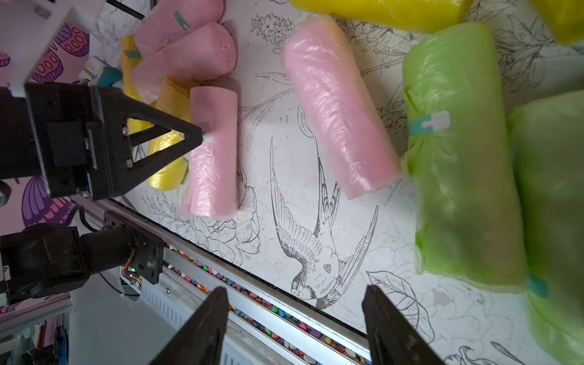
Kindly provide the distance between point (278, 360) and point (166, 327). In inches, please. Round it.
Answer:
9 in
How much distance separates the camera from point (457, 83), in inches? Round it.
Answer:
5 in
Along the viewing direction, how far away is the loose green roll seen at (463, 150), in inches? Round it.
Answer:
5 in
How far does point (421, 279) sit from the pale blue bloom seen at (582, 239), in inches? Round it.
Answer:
no pale blue bloom visible
